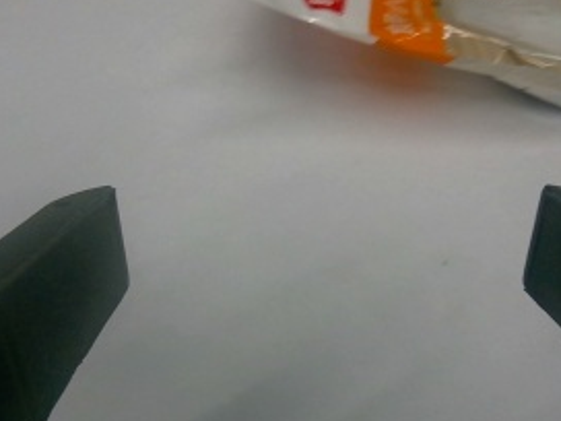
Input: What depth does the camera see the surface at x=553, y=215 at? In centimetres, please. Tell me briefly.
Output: 8.4 centimeters or so.
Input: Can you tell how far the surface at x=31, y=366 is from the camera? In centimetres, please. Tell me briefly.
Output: 6.6 centimeters or so.
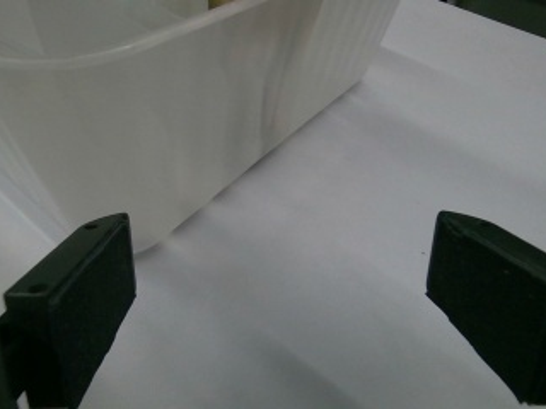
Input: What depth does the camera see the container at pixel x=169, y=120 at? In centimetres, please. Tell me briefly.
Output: 10.9 centimeters or so.
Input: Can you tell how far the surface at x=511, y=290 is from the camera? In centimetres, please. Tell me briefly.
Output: 7.6 centimeters or so.
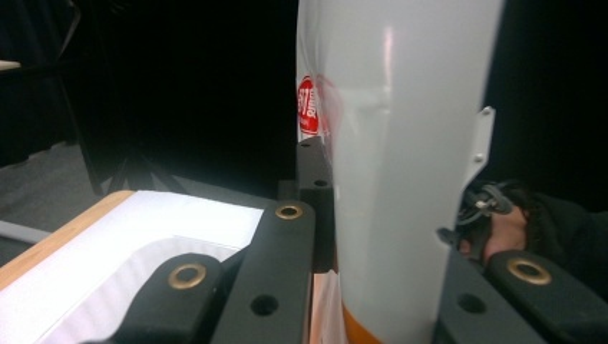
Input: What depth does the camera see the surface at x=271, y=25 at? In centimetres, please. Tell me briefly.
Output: 85.5 centimeters or so.
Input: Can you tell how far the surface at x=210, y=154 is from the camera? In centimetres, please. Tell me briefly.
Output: 113.3 centimeters or so.
